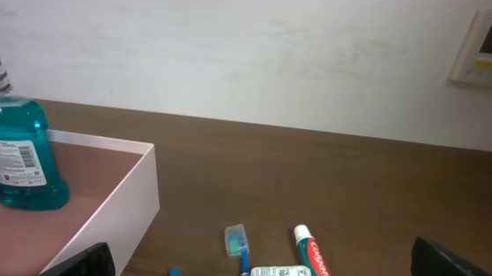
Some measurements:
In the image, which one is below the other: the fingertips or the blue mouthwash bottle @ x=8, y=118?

The fingertips

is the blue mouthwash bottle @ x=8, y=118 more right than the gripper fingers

No

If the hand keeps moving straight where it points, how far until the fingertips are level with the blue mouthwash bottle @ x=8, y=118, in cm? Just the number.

19.1

